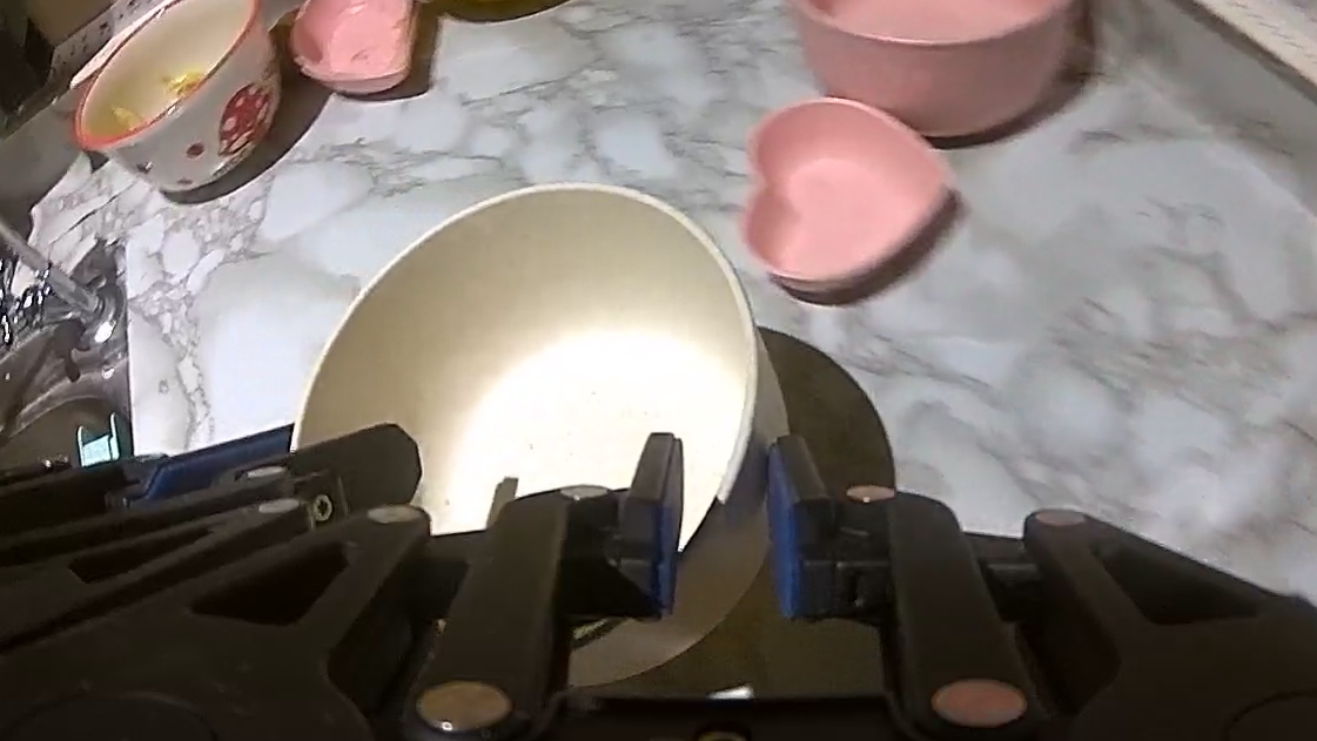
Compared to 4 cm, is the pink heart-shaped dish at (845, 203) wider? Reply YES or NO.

YES.

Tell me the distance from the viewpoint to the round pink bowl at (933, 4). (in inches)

I'd estimate 13.9 in.

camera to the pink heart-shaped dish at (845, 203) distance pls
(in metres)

The depth is 0.306 m.

